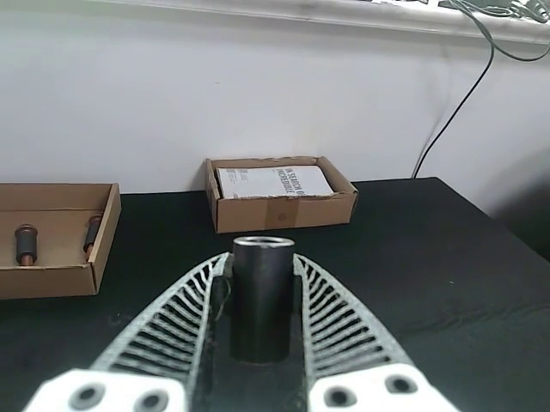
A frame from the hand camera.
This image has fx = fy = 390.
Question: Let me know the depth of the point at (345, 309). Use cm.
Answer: 10.3 cm.

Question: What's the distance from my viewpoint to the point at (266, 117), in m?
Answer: 0.546 m.

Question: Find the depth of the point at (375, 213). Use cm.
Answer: 57.1 cm.

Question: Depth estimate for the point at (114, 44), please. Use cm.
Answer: 45.5 cm.

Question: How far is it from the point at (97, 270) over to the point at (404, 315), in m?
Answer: 0.317 m.

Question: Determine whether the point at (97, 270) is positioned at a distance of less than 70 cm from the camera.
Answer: Yes.

